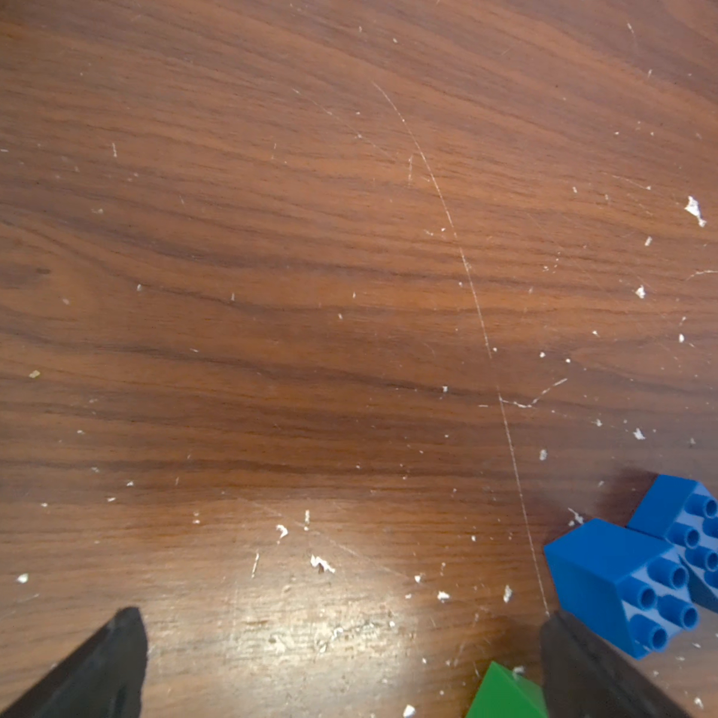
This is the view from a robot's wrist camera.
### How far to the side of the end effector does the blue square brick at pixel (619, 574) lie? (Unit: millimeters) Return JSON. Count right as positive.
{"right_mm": 108}

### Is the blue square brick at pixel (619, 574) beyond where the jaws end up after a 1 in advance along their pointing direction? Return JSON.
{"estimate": true}

